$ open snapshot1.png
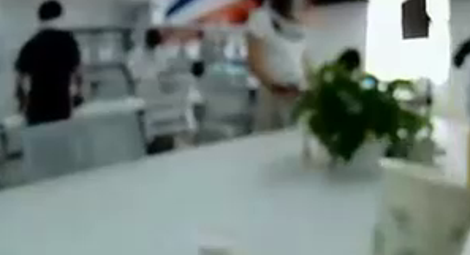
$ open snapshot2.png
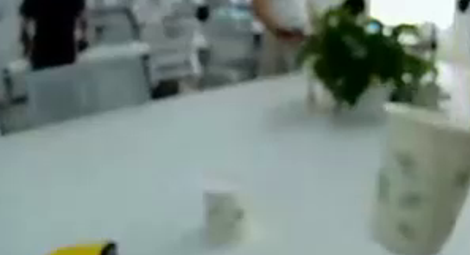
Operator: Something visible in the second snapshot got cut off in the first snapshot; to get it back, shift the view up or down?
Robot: Down.
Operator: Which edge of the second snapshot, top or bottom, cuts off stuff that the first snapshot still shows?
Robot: Top.
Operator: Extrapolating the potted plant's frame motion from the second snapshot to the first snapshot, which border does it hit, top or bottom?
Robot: Bottom.
